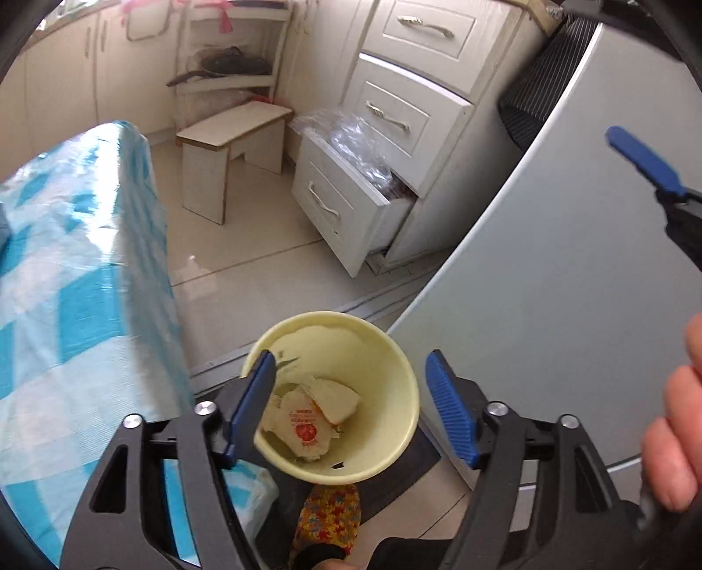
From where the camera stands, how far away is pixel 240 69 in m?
0.686

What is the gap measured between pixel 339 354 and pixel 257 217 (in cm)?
54.7

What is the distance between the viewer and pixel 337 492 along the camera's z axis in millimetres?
374

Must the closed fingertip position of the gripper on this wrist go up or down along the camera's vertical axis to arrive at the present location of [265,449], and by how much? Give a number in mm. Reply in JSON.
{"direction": "down", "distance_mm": 134}

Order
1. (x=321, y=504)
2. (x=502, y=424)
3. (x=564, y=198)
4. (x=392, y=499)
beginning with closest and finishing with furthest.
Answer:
(x=502, y=424) < (x=564, y=198) < (x=321, y=504) < (x=392, y=499)

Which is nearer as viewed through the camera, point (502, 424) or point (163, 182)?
point (502, 424)

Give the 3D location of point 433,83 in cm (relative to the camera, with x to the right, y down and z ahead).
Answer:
(15.6, -37.1, 37.6)

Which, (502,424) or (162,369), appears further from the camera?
(162,369)

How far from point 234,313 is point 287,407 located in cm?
25.3

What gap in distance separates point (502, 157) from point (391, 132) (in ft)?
0.853

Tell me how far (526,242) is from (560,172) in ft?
0.276

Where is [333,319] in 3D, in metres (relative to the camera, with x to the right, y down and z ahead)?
(-0.021, 0.045, 0.354)

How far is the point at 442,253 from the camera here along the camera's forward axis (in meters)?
0.915

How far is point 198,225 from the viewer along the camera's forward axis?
69.2cm

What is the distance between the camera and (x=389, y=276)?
783mm

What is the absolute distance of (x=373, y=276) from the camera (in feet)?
2.511

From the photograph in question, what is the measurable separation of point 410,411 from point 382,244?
0.406 meters

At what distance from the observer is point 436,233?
2.223ft

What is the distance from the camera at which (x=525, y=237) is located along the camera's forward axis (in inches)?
9.18

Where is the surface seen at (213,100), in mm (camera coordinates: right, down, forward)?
(-495, -672, 721)

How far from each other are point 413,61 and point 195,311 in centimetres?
70.8

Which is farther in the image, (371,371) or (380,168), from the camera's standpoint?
(380,168)

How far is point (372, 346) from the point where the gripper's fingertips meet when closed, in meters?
0.241

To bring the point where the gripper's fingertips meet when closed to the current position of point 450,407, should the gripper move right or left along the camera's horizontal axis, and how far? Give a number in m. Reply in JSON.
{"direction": "right", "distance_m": 0.037}

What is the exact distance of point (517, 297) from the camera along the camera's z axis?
263mm

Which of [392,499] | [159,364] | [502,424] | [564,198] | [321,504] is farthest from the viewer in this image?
[392,499]

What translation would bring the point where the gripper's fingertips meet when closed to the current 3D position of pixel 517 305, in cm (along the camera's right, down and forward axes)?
(19.3, -1.1, 13.6)
